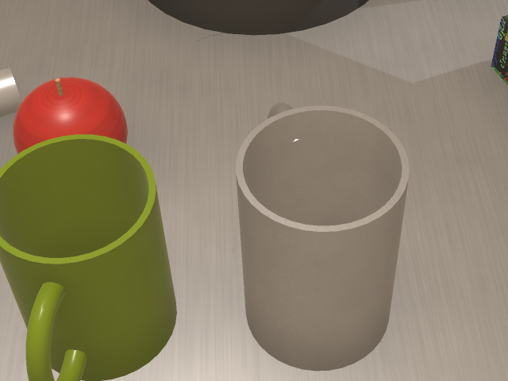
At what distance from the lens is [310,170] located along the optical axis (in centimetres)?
42.9

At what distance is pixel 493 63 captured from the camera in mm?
570

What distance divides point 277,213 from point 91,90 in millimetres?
129

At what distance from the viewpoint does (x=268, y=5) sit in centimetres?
58.6

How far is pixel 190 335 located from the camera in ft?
1.473

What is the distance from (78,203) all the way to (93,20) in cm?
21.8

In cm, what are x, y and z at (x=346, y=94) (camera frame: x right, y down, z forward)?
(5.8, -6.0, 56.2)

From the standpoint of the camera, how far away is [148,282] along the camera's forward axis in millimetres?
402

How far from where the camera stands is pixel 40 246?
17.58 inches

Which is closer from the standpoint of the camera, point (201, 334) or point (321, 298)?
point (321, 298)

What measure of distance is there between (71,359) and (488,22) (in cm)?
36.2

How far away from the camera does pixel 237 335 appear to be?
448mm

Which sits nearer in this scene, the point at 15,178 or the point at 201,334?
the point at 15,178

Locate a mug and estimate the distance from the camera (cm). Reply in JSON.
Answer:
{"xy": [317, 269], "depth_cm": 37.3}

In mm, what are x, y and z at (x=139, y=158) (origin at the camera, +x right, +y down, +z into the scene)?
(-51, -14, 402)

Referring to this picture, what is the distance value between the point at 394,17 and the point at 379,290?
0.881 ft

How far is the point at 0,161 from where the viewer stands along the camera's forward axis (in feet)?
1.751
